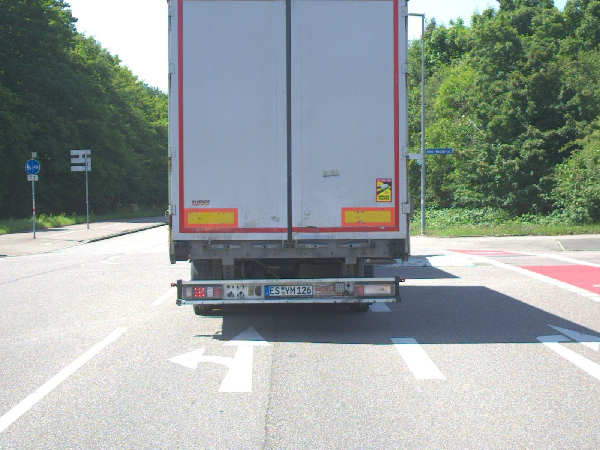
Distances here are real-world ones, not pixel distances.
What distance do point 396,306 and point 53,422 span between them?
549cm

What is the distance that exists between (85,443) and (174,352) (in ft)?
15.0

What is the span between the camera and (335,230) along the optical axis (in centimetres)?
1310

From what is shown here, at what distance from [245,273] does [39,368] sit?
4.63m

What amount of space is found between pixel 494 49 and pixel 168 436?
4612 centimetres

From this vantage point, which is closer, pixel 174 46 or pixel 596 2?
pixel 174 46

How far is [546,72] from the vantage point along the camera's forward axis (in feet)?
162

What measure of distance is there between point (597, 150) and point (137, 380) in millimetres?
37293

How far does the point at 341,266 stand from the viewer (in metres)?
15.0

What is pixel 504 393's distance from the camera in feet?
32.8

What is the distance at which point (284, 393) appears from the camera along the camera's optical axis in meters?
9.94

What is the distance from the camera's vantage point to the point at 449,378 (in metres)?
10.8

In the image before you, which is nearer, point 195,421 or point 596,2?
point 195,421

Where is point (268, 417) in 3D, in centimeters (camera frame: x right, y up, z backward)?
(-22, -132, -890)

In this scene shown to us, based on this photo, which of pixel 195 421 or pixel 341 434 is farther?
pixel 195 421

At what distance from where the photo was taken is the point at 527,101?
162 feet

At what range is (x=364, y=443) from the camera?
7924mm

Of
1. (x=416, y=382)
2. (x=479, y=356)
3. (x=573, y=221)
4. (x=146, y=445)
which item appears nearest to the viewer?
(x=146, y=445)

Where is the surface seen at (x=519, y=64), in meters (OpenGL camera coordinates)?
(8.75, 6.36, -51.27)

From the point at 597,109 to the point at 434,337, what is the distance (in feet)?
121

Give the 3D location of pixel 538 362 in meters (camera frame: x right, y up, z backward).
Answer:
(2.19, -1.25, -11.81)

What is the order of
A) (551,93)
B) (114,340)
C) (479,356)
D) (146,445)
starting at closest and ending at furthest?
(146,445)
(479,356)
(114,340)
(551,93)

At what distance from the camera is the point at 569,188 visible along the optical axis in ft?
148
